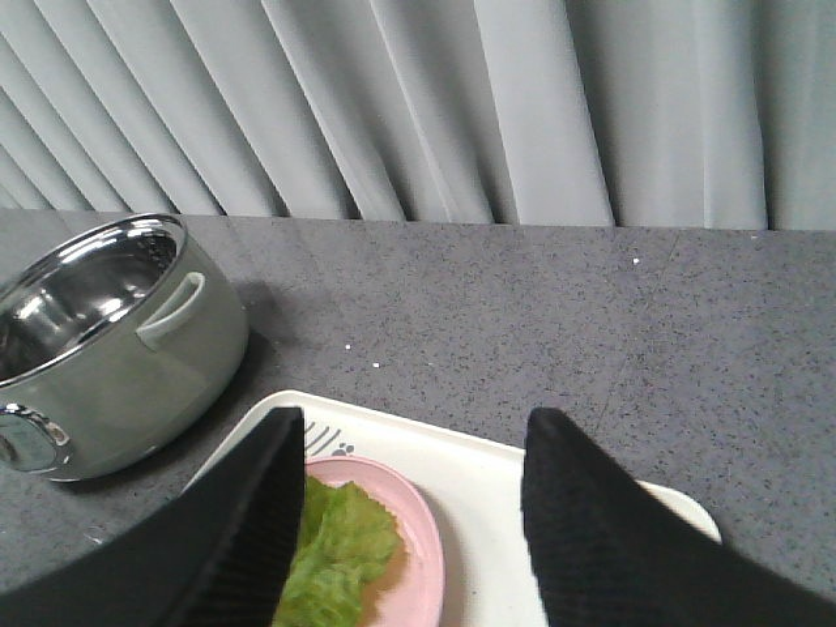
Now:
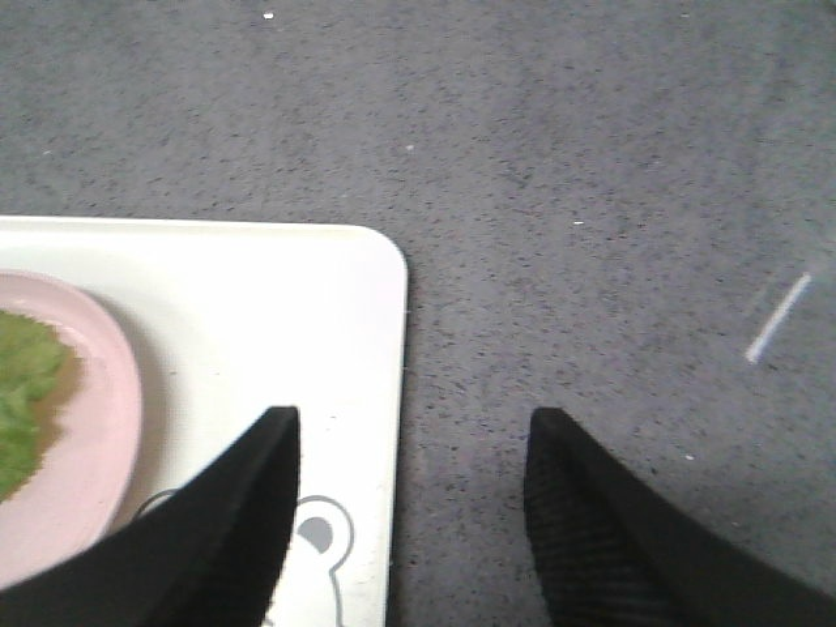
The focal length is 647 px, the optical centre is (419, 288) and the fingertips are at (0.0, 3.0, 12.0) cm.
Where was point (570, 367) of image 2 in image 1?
out of view
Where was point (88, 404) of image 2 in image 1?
[402, 597]
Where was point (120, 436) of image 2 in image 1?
[420, 625]
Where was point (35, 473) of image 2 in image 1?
out of view
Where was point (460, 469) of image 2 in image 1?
out of view
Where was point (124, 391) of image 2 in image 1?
[431, 593]
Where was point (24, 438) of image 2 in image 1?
[349, 613]
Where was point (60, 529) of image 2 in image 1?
out of view
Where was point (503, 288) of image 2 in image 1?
out of view
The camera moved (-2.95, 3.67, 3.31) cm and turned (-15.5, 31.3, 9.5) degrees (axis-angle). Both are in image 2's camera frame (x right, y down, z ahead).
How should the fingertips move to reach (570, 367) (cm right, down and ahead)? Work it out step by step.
Same point in image 1: out of view, so can't triangulate
Depth by eye: about 33.5 cm
Right of the camera = (x - centre x) * depth / focal length = (570 - 419) * 33.5 / 647 = 7.8 cm
Down from the camera = (y - centre y) * depth / focal length = (367 - 288) * 33.5 / 647 = 4.1 cm
From the fingertips = (right, down, depth) - fingertips = (7.8, 4.1, 33.5) - (0.0, 3.0, 12.0) = (7.8, 1.1, 21.5) cm
Would closing now pinch that exact spot? no
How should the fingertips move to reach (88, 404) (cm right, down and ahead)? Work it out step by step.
Same point in image 1: (402, 597)
Lens distortion: small
With the camera's turn undone = (402, 597) rotated by (15.5, -31.3, -9.5) degrees = (68, 459)
Parallax in y = 459 - 404 = 55 px
Pixels from centre = 459 - 288 = 171 px
Depth = (focal length * move down - pixels from centre * move ahead) / parallax = (647 * 3.67 - 171 * 3.31) / 55 = (2374.49 - 566.01) / 55 = 1808.48 / 55 = 32.9 cm
Right of the camera = (x - centre x) * depth / focal length = (88 - 419) * 32.9 / 647 = -16.8 cm
Down from the camera = (y - centre y) * depth / focal length = (404 - 288) * 32.9 / 647 = 5.9 cm
From the fingertips = (right, down, depth) - fingertips = (-16.8, 5.9, 32.9) - (0.0, 3.0, 12.0) = (-16.8, 2.9, 20.9) cm
Would closing now pinch that exact spot? no
